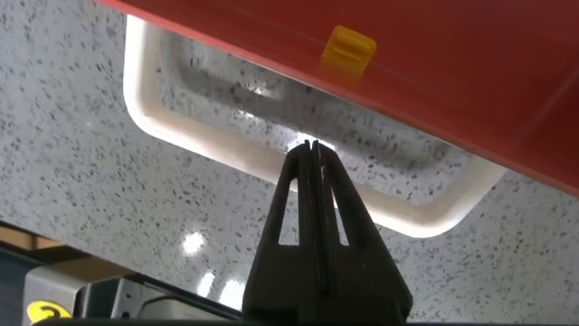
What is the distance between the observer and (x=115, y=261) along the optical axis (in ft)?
0.748

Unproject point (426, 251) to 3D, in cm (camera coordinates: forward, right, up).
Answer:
(18.4, 8.8, -5.3)

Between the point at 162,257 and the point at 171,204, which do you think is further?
the point at 162,257

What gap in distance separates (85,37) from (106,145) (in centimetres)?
6.1

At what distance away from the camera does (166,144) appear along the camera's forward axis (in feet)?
0.561

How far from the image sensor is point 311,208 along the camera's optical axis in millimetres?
93

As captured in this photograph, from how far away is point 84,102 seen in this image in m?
0.165

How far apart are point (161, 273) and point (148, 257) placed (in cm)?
1.8

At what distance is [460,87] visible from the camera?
0.135 m

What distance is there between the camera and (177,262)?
8.61 inches

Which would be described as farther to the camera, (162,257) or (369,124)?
(162,257)

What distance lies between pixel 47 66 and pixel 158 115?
6.9cm

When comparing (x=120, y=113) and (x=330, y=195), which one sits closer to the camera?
(x=330, y=195)

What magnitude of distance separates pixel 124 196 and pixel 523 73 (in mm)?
231

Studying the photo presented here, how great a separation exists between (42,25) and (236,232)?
0.507 feet

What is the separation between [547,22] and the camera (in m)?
0.119

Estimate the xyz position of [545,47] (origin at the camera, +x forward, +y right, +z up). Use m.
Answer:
(0.123, 0.109, 0.050)

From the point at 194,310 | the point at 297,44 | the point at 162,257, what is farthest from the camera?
the point at 194,310

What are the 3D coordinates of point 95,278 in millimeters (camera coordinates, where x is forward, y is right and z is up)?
(302, -199, -116)

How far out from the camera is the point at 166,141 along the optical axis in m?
0.170

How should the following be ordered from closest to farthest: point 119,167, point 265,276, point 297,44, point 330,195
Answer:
point 265,276 < point 330,195 < point 297,44 < point 119,167

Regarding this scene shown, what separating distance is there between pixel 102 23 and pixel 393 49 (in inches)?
5.50

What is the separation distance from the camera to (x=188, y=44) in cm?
14.2
